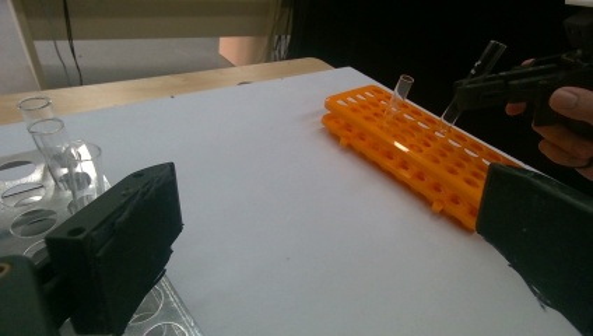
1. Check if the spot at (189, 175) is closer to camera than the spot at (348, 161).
yes
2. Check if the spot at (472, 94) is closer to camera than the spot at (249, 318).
no
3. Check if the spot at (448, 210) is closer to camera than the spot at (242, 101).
yes
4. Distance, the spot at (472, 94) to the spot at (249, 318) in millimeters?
283
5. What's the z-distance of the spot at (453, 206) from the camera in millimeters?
325
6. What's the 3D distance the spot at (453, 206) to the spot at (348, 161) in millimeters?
129
